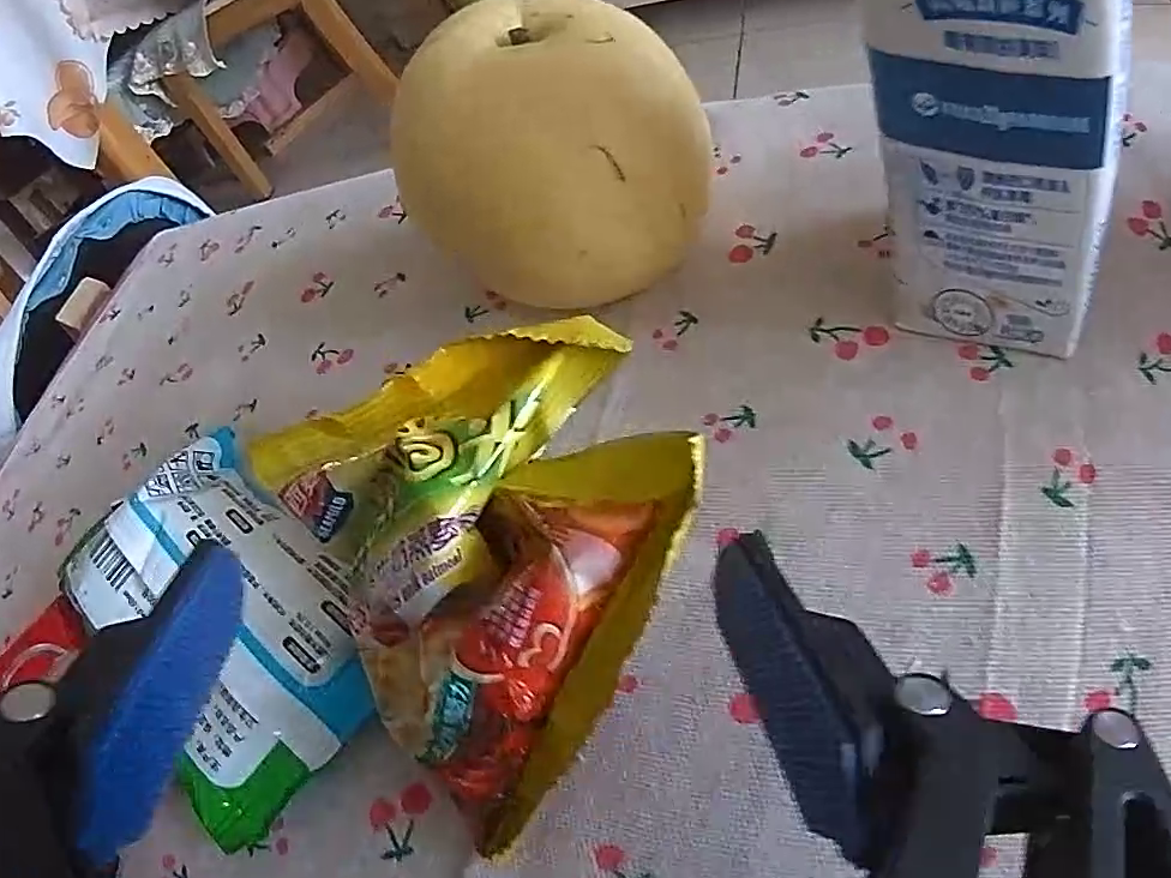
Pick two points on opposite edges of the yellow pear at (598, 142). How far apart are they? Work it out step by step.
Actual size: about 7.7 cm
Endpoints: (396, 183), (708, 120)
Size in the image = sqrt((708 - 396)^2 + (183 - 120)^2) = 318 px
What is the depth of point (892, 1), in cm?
9.1
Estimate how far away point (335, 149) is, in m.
1.490
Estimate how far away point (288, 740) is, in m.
0.136
